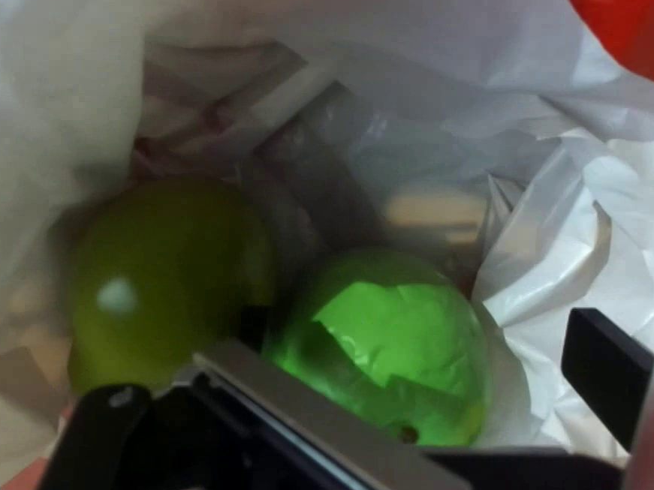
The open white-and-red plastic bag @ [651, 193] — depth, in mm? 153
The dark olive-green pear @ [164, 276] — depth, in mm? 145
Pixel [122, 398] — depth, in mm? 100
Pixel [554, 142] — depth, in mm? 162
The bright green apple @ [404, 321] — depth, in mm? 147
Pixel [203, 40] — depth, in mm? 133
